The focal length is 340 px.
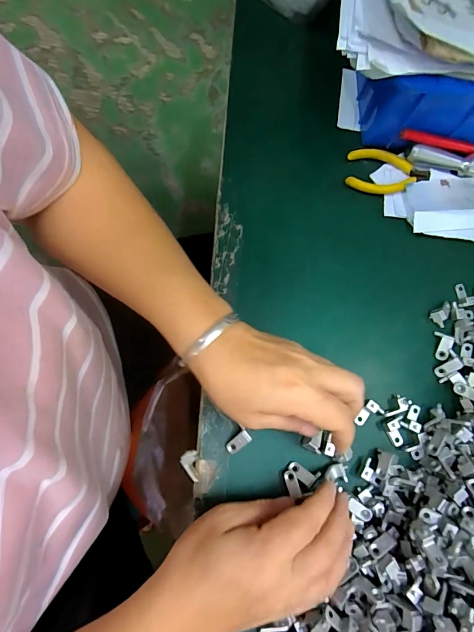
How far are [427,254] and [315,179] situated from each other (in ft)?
0.43

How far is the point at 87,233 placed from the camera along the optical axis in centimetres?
23.8

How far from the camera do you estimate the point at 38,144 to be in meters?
0.19

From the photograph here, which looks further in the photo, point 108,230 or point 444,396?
point 444,396

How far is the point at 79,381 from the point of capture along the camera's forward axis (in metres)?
0.24

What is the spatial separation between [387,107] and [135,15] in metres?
1.48

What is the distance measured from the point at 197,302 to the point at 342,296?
5.91 inches

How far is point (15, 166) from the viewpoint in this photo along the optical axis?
0.18m

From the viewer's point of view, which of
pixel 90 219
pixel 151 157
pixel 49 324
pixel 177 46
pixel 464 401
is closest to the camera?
pixel 49 324

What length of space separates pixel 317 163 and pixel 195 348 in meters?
0.24

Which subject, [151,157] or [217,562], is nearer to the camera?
[217,562]

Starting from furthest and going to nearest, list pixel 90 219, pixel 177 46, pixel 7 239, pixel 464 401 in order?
pixel 177 46, pixel 464 401, pixel 90 219, pixel 7 239

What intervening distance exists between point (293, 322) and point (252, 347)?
88mm

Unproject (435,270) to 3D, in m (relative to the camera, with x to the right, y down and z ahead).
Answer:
(0.193, -0.045, 0.336)

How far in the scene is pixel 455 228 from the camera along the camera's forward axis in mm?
335

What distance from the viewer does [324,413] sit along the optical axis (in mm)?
225

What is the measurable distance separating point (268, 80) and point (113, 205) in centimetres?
26.5

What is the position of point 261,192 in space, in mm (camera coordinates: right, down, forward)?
(24, -122, 342)

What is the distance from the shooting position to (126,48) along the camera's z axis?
4.242 feet

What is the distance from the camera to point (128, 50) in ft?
4.24

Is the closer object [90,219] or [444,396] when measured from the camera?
[90,219]

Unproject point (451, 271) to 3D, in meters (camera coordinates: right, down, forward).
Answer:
(0.210, -0.044, 0.336)

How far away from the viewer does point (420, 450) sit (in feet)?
0.97
